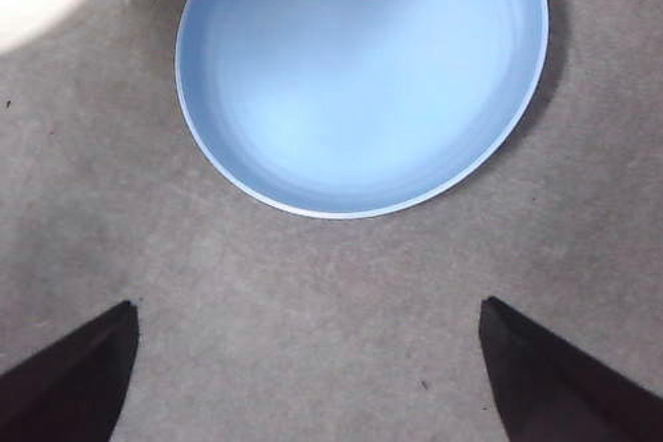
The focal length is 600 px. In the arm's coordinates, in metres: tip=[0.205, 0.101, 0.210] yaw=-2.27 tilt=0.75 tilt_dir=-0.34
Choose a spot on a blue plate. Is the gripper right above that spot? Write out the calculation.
Blue plate: at (361, 37)
Where the gripper would land: (428, 354)
Error right in the image ≈ -0.026 m
Error up in the image ≈ 0.172 m
Image right, in the arm's axes = (cos(yaw), sin(yaw)) = (cos(-2.27), sin(-2.27)) = (-0.644, -0.765)
Image up, in the arm's axes = (-sin(yaw), cos(yaw)) = (0.765, -0.644)
Move = error right × image right + error up × image up = -0.026 × (-0.644, -0.765) + 0.172 × (0.765, -0.644) = (0.148, -0.091) m
Target = tip + move = (0.205, 0.101) + (0.148, -0.091) = (0.353, 0.010) m
Distance to move = √(0.148² + (-0.091)²) = 0.174 m
Lined up (within 0.02 m)? 0.174 ≥ 0.02, so no
